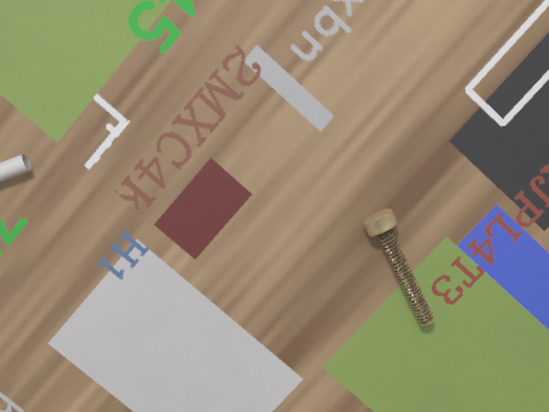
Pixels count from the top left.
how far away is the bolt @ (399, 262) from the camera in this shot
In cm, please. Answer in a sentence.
The distance from the camera to the bolt @ (399, 262) comes out to 16.2 cm.
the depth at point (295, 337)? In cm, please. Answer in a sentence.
In this image, the depth of point (295, 337) is roughly 16.8 cm.
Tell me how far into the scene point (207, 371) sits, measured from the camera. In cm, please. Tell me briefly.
The z-distance from the camera to point (207, 371) is 16.7 cm.
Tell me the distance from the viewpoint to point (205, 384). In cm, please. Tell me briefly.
Point (205, 384) has a depth from the camera of 16.8 cm.
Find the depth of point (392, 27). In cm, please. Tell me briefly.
The camera is separated from point (392, 27) by 16.1 cm.
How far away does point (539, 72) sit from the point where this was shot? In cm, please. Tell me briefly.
Measured from the camera, point (539, 72) is 16.4 cm away.
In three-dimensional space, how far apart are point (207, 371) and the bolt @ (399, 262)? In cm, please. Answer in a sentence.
As the crow flies, point (207, 371) to the bolt @ (399, 262) is 5.7 cm.
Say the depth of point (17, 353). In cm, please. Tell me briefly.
The image puts point (17, 353) at a depth of 16.4 cm.
